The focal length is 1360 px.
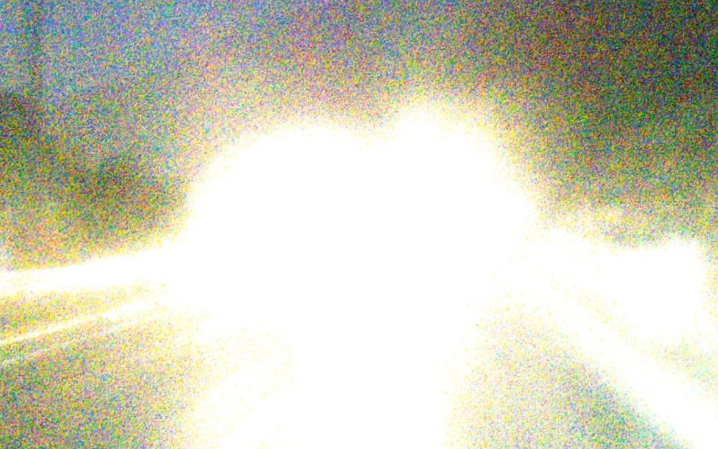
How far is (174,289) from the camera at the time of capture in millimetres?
29033

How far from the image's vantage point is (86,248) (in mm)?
26330

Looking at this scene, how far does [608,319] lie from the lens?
65.9 feet

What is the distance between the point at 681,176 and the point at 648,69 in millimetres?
35239

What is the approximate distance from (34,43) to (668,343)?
28931mm

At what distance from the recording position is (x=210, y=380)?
43.8 feet

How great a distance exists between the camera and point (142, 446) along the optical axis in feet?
30.8

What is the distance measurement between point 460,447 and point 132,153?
22906 mm

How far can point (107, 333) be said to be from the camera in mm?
19130

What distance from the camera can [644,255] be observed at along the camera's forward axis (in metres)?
17.3

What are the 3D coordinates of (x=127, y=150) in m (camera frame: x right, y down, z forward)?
(-5.14, -1.59, 31.17)

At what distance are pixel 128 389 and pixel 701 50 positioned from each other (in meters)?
26.6

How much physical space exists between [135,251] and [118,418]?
63.7 feet

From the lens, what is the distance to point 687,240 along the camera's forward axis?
17.2m

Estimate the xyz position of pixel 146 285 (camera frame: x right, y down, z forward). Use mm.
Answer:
(-4379, 1205, 28933)

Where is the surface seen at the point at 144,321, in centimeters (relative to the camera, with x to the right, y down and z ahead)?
(-325, 140, 2124)

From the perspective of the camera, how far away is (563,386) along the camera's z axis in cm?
1315
